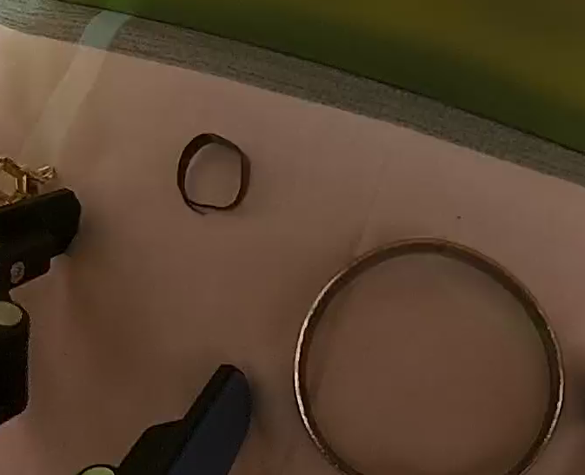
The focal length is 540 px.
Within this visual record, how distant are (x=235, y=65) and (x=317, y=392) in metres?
0.092

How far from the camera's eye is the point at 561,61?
9.5cm

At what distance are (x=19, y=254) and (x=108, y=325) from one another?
0.032 meters

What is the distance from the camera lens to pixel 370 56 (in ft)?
0.418

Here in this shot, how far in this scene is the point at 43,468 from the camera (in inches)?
4.95

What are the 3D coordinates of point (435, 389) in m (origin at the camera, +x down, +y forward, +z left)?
(0.034, 0.112, -0.031)

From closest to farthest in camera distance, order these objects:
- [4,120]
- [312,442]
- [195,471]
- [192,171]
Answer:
[195,471]
[312,442]
[192,171]
[4,120]

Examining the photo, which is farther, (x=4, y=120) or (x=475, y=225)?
(x=4, y=120)

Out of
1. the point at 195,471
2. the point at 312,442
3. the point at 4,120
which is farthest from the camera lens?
the point at 4,120

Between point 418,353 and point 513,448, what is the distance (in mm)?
31

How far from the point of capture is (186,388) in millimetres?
124

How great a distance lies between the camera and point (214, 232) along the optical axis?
0.134 meters

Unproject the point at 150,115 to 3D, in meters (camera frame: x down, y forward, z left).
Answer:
(-0.034, 0.149, 0.042)

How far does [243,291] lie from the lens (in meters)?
0.128

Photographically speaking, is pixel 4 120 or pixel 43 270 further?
pixel 4 120

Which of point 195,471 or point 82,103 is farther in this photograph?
point 82,103

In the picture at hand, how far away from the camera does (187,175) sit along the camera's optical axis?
5.52 inches

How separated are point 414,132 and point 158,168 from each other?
0.069 m

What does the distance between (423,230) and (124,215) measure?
7.9cm

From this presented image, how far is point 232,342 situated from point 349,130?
0.197 feet

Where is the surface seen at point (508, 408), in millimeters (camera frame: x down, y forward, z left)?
(39, 107, -46)

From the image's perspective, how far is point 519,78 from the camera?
0.350 feet

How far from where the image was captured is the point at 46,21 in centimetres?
17.4
